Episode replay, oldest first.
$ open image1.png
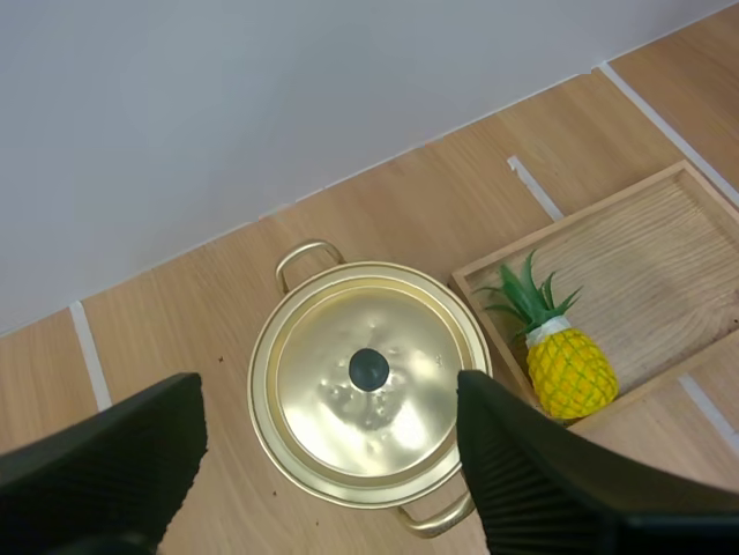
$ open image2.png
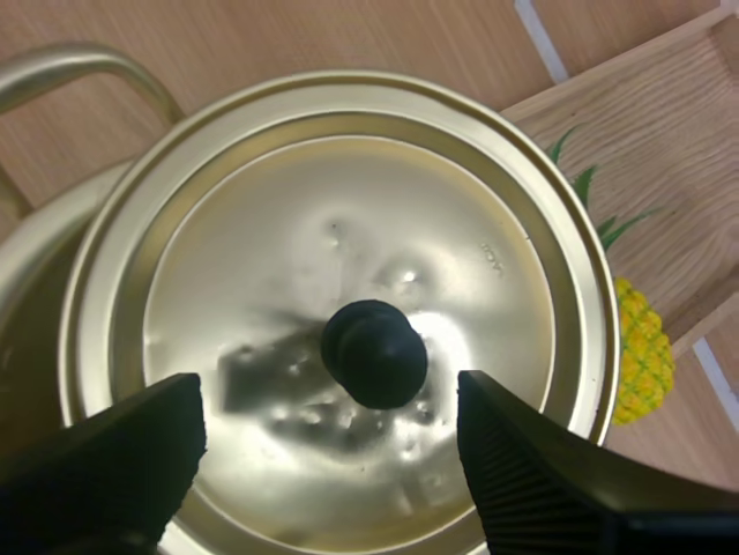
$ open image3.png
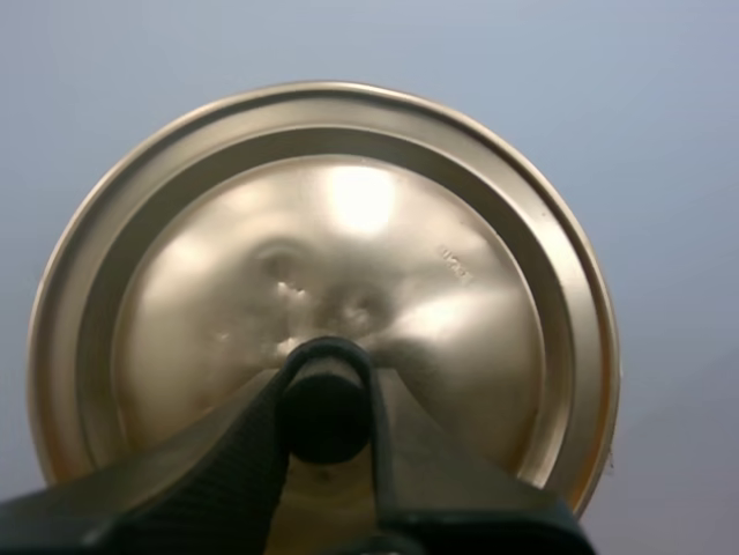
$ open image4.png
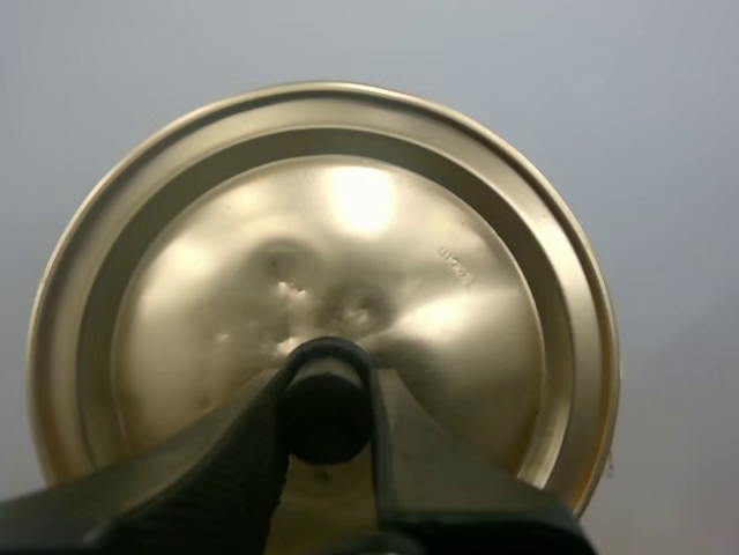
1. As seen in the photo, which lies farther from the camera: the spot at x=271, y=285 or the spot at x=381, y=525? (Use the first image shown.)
The spot at x=271, y=285 is further away.
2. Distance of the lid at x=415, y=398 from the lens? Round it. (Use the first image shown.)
0.31 m from the camera.
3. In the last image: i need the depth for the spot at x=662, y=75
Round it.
0.35 m, roughly.
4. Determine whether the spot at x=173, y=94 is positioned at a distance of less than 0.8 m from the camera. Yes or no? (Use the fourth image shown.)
yes
